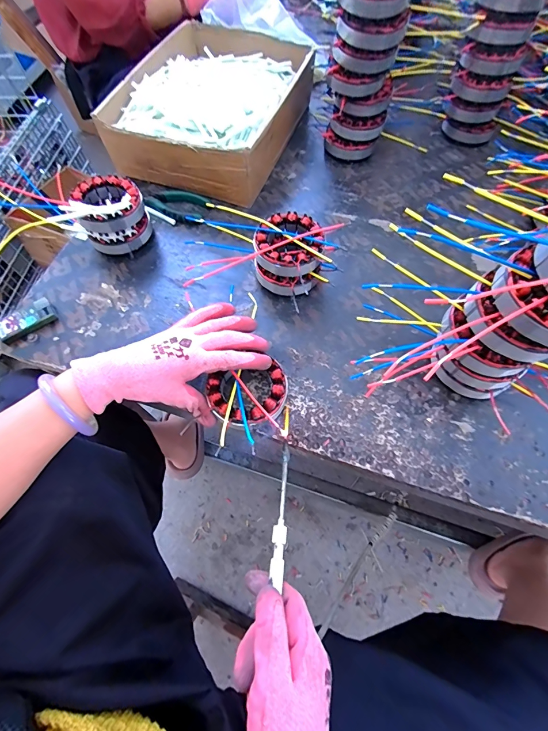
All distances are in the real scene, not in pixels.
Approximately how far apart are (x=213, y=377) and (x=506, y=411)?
0.324 m

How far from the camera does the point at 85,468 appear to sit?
0.341 metres

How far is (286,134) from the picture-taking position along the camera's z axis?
57.6 cm

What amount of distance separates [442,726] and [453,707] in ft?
0.057

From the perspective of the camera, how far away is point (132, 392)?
0.320m

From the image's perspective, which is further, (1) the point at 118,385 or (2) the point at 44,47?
(2) the point at 44,47

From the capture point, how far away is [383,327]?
43.0 cm

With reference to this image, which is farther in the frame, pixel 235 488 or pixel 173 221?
pixel 235 488

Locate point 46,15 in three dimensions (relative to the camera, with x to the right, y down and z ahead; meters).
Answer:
(-0.494, -0.760, 0.750)

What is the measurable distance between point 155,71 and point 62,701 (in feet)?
2.613

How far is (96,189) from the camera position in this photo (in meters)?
0.457

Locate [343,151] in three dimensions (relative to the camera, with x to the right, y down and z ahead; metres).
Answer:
(0.115, -0.352, 0.568)

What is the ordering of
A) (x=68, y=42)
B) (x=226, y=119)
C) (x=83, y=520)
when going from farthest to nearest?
(x=68, y=42) > (x=226, y=119) > (x=83, y=520)

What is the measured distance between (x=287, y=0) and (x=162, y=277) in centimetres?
84.4

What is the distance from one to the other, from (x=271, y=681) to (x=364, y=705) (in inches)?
6.93

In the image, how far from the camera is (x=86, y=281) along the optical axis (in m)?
0.470

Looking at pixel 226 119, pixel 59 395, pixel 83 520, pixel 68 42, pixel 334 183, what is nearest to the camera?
pixel 59 395

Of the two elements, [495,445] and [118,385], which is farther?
[495,445]

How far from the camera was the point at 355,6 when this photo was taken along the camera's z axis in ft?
1.318

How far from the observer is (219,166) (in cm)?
47.5

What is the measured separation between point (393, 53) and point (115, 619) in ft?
2.453

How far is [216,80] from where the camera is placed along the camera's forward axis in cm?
55.3

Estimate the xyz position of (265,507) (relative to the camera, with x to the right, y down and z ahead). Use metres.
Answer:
(-0.021, 0.354, 0.859)
